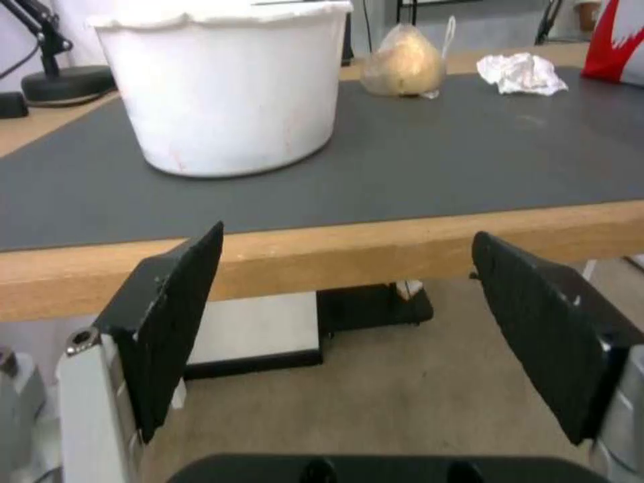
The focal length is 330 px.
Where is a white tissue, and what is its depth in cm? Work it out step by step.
Pixel: (520, 72)
Opposite edges: (478, 71), (556, 75)
Span in the image = sqrt((556 - 478)**2 + (75 - 71)**2) = 78 px
Actual span ~ 10.8 cm
Depth = focal length * actual span / span in the image = 330 * 10.8 / 78 = 45.7 cm
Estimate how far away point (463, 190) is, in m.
0.225
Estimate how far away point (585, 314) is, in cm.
7.9
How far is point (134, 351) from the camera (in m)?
0.074
